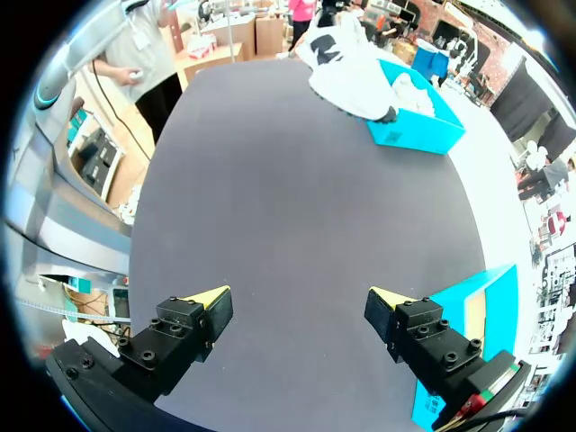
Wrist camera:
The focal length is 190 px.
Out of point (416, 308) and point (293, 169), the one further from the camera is point (293, 169).
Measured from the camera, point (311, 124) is 47 centimeters away.
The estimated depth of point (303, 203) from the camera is 38 centimeters.
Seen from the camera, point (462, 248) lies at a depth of 38 centimeters.
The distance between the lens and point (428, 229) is 39 centimeters.
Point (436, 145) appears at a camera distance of 45 centimeters.
